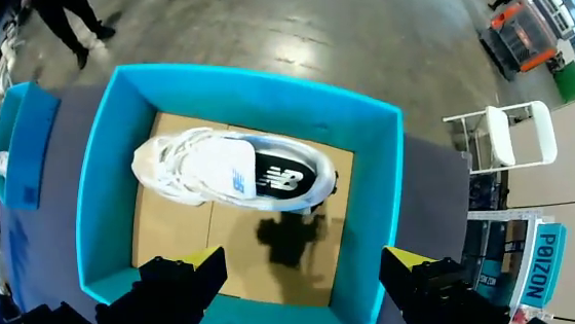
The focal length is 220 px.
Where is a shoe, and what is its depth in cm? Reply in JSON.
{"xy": [195, 167], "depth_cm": 22.0}
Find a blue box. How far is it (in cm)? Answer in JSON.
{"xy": [330, 115], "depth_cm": 26.3}
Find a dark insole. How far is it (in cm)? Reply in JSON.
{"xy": [282, 179], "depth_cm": 28.9}
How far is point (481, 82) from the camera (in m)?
1.65
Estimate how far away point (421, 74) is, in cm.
144.8
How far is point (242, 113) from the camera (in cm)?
28.8
